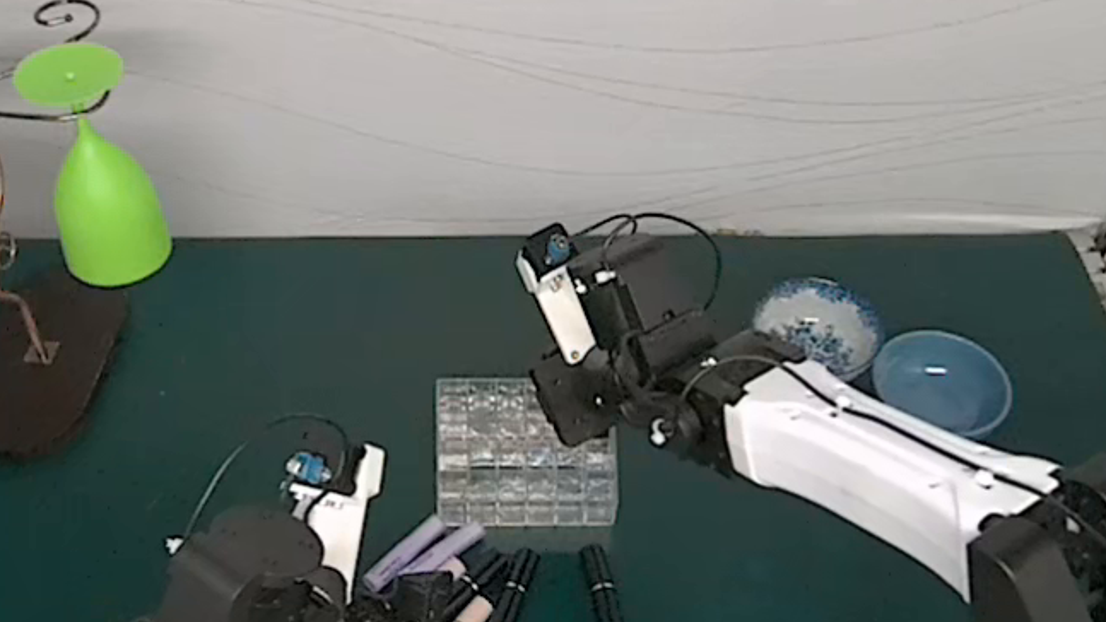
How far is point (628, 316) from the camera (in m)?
0.766
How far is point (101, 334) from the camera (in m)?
1.133
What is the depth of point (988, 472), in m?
0.580
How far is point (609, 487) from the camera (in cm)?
102.0
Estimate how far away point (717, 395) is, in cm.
69.8
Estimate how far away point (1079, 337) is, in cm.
117.7
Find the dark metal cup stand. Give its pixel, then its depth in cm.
(29, 388), 110.1 cm
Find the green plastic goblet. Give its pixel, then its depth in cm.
(113, 231), 94.4 cm
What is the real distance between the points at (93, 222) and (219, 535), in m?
0.420
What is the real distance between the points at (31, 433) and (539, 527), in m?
0.445
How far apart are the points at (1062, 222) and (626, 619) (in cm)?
66.4
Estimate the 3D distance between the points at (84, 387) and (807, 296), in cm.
65.1
